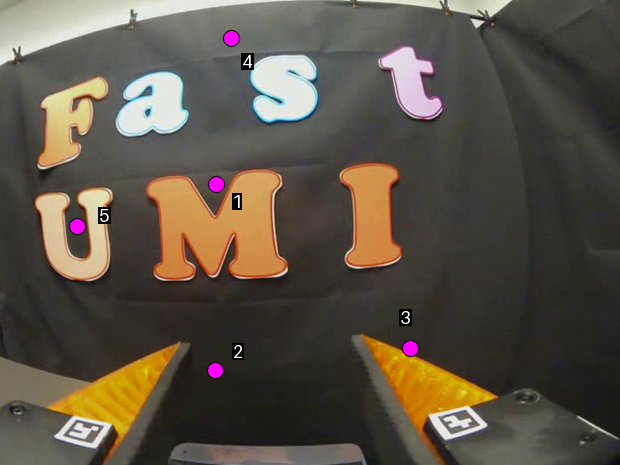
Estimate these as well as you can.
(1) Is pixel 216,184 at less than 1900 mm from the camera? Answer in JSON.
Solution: {"result": true}
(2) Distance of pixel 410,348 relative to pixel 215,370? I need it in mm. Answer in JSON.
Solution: {"result_mm": 598}
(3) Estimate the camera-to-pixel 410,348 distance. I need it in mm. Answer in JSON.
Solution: {"result_mm": 928}
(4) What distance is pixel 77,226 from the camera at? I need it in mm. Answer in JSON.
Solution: {"result_mm": 826}
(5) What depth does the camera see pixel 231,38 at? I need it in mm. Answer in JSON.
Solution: {"result_mm": 867}
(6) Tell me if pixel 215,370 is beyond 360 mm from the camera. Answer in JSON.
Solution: {"result": true}
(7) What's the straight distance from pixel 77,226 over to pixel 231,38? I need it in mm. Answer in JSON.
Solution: {"result_mm": 863}
